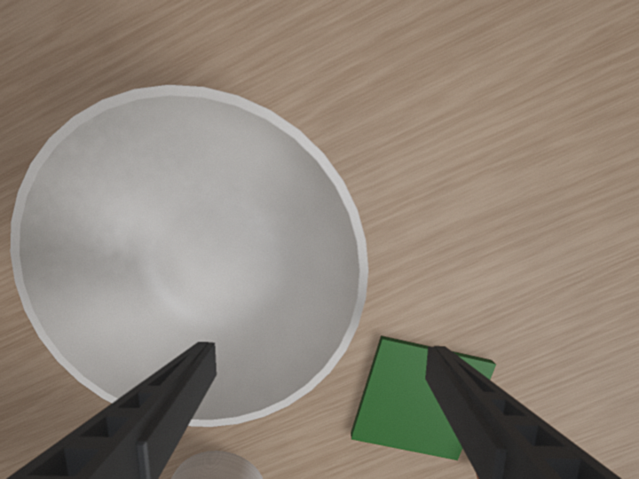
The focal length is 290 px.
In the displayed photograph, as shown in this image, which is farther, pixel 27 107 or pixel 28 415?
pixel 28 415

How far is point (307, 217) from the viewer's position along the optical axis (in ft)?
0.404

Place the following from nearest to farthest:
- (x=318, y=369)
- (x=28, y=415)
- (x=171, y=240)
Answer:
(x=318, y=369)
(x=171, y=240)
(x=28, y=415)

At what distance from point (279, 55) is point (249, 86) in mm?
18

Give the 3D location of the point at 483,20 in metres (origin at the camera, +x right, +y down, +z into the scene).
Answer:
(0.067, -0.090, 0.119)

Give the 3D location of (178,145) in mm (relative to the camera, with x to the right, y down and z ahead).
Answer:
(-55, -37, 113)

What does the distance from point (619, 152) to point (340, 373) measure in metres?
0.166

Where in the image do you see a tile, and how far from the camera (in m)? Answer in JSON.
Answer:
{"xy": [406, 402], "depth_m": 0.150}

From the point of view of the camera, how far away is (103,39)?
0.119 meters

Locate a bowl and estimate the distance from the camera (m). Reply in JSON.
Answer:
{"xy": [190, 248], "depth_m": 0.133}

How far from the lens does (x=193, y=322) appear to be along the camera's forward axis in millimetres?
138

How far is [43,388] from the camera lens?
5.93 inches

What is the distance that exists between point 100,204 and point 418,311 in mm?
149

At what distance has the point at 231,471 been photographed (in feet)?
0.490

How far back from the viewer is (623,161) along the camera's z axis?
0.431 feet

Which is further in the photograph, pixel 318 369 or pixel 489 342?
pixel 489 342

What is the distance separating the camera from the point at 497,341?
14.8cm

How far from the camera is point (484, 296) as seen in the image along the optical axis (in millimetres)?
143

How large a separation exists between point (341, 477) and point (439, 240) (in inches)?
5.65
